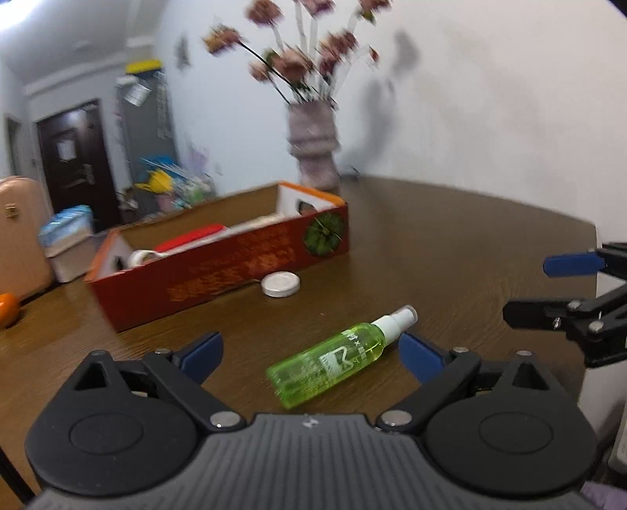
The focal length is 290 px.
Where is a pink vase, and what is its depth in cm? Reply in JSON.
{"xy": [314, 142], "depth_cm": 68.3}
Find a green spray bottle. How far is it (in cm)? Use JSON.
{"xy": [310, 372], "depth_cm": 17.9}
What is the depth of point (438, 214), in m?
0.490
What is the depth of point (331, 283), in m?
0.328
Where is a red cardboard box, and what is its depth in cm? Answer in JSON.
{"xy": [312, 231], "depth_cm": 35.3}
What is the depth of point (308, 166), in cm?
72.4
